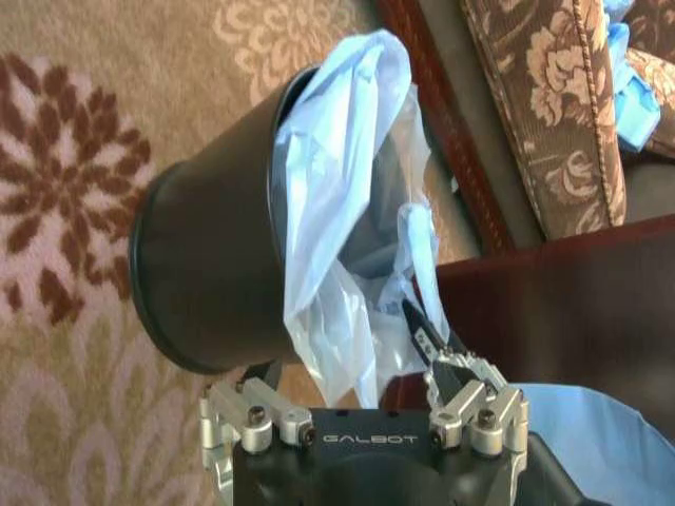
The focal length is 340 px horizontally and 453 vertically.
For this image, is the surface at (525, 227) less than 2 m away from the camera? yes
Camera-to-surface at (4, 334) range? 0.320 m
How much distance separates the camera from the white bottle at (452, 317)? I can't see the white bottle here.
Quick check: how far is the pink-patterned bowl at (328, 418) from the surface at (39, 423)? I can't spot any pink-patterned bowl.
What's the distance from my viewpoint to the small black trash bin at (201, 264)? 0.330 m
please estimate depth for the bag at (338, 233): 0.255 m
